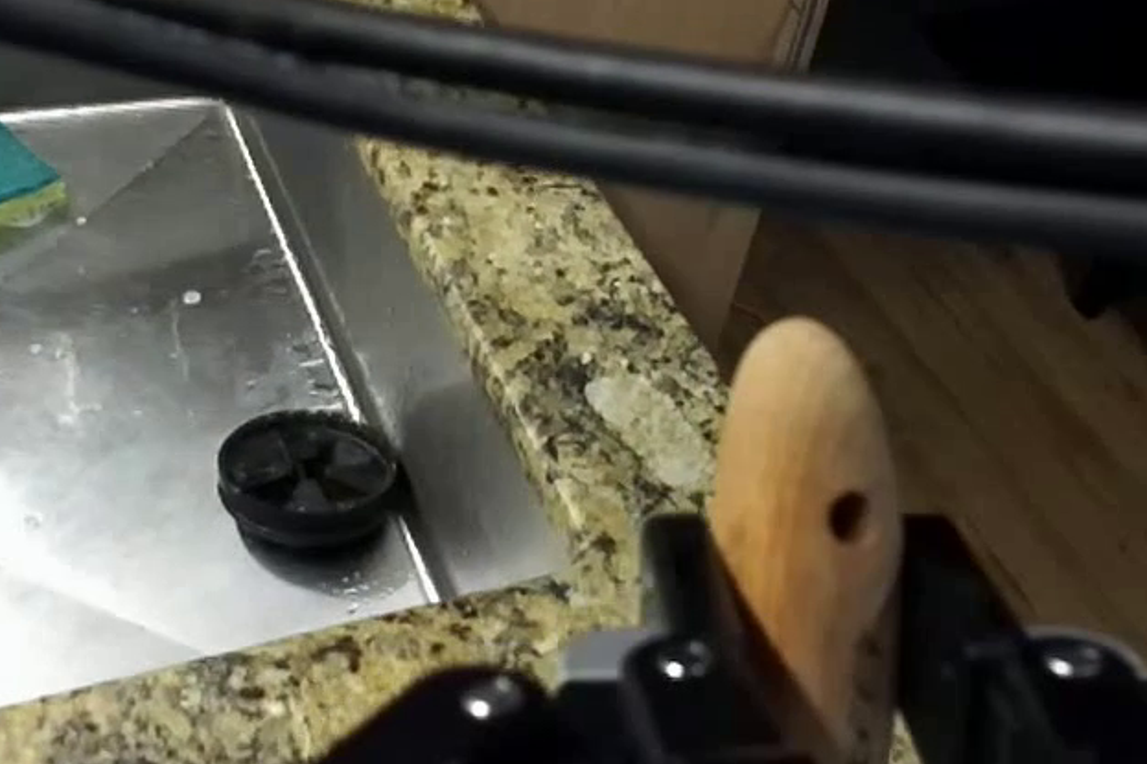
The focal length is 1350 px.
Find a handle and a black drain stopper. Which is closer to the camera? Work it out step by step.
Handle: at (807, 499), depth: about 15.3 cm
Black drain stopper: at (308, 472), depth: about 64.3 cm
Comparison: 15.3 < 64.3
Closer to the camera: handle
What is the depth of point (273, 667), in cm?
41.3
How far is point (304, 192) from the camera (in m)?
0.75
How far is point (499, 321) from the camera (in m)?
0.54
